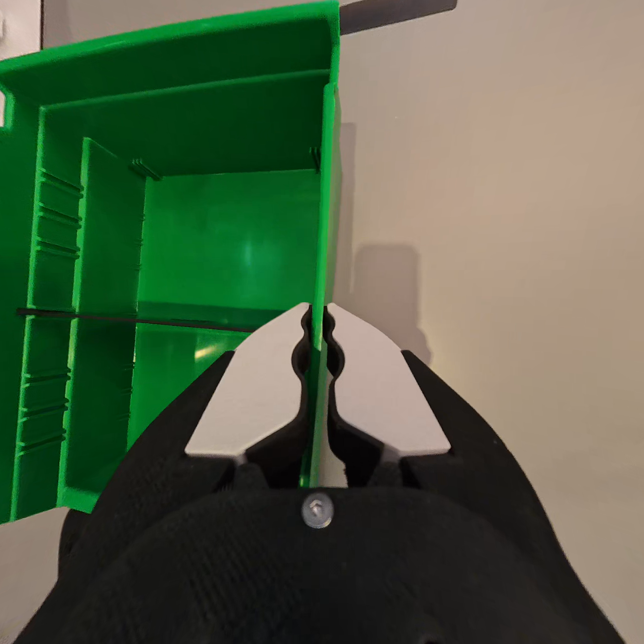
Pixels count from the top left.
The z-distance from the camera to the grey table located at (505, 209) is 190 millimetres.
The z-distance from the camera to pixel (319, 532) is 47 millimetres.
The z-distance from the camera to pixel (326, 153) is 119 millimetres.
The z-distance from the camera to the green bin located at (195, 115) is 174 millimetres.
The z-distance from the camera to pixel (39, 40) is 283 millimetres.
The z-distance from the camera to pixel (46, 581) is 275 millimetres.
